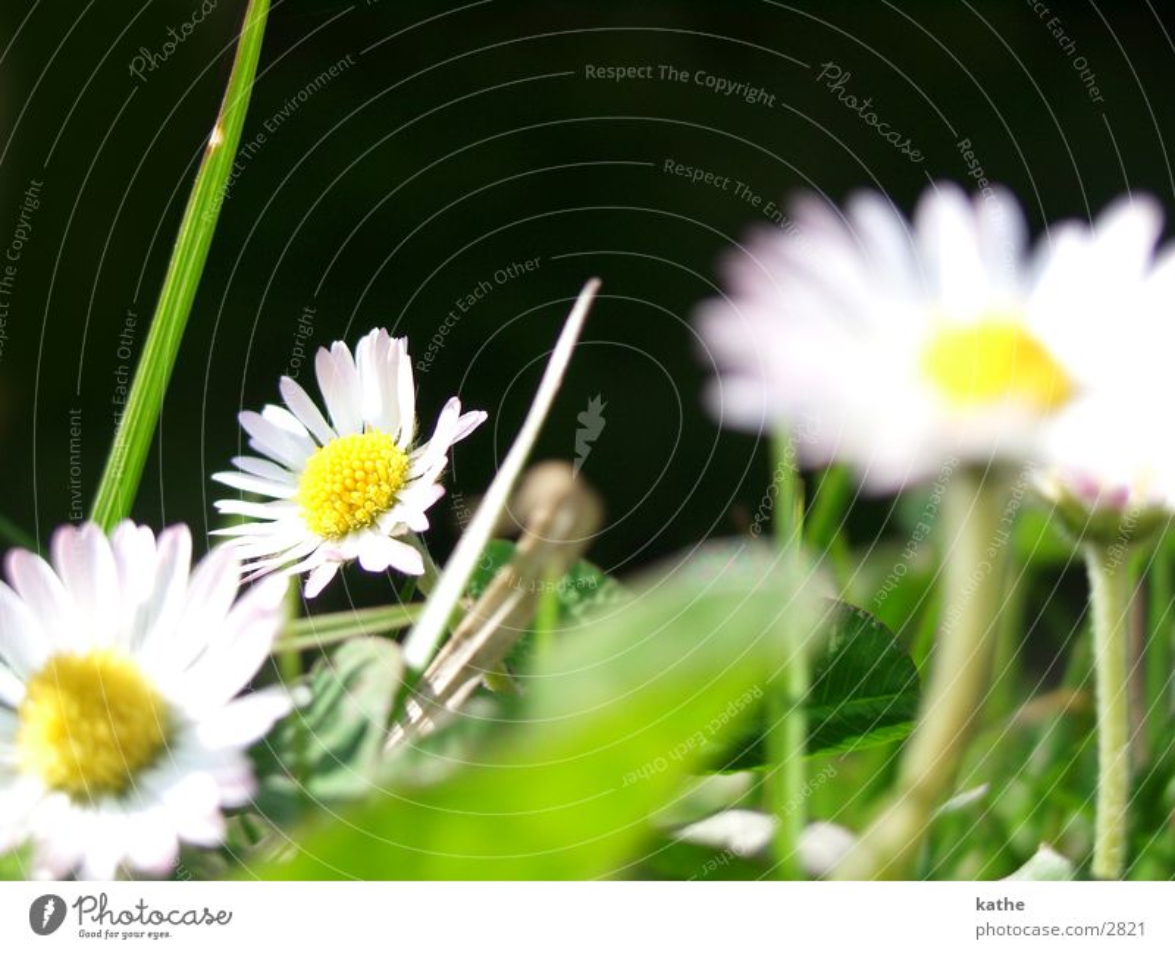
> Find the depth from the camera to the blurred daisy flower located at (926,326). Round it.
Its depth is about 11cm.
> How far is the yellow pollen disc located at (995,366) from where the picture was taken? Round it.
About 11cm from the camera.
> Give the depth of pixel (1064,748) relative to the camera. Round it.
About 12cm.
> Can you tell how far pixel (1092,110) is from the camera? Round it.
It's roughly 13cm from the lens.
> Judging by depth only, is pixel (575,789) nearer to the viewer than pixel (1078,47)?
yes
